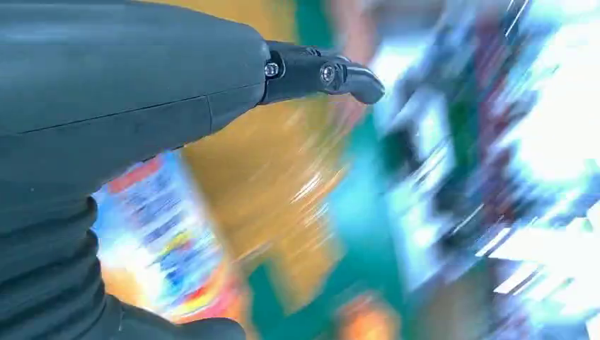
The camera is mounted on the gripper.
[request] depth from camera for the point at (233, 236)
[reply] 313 mm.
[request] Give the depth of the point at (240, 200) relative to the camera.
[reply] 321 mm.
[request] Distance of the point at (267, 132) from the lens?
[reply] 352 mm.
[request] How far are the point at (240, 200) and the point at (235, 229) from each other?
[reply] 30 mm.
